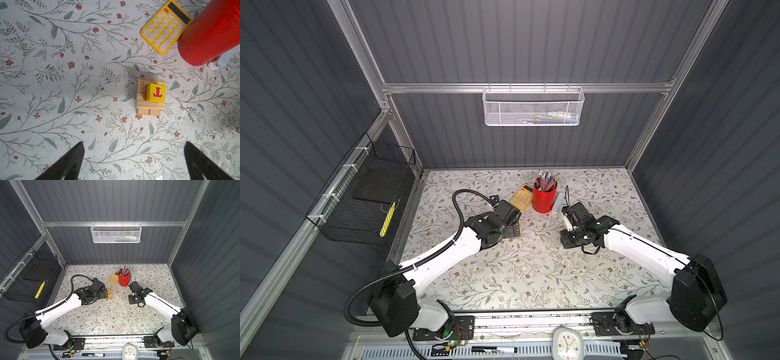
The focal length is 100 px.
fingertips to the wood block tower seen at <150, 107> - 0.12 m
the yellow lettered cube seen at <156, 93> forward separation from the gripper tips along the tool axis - 0.10 m
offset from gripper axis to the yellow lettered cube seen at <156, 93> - 0.04 m to the right; 0.00 m up
